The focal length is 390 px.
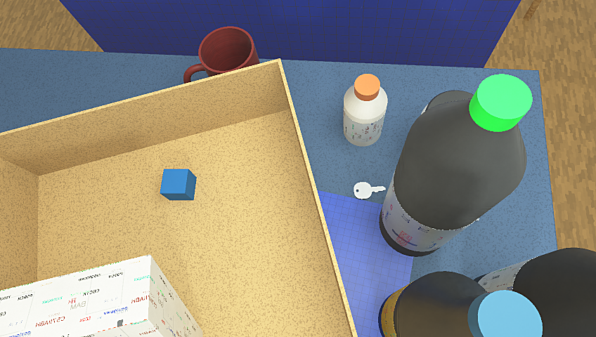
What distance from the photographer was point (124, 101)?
487 mm

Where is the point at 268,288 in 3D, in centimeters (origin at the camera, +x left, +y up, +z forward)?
(3.7, -15.3, 50.2)

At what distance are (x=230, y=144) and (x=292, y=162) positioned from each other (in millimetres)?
97

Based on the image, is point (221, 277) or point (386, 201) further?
point (221, 277)

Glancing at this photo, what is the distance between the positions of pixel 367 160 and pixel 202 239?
0.829 feet

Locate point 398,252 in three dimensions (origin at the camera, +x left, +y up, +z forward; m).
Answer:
(-0.129, -0.107, 0.503)

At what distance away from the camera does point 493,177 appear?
267 mm

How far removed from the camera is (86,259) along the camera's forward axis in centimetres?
54.1

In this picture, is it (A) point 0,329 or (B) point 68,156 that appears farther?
(B) point 68,156

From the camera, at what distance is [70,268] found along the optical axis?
21.20 inches

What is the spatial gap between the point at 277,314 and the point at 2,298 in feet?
0.928

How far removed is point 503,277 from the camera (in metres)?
0.370

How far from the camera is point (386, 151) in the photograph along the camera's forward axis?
0.557 metres

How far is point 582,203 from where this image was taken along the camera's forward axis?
141.4cm

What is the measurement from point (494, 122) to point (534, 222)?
0.344 m

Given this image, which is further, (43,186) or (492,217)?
(43,186)

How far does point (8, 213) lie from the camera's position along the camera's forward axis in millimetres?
518
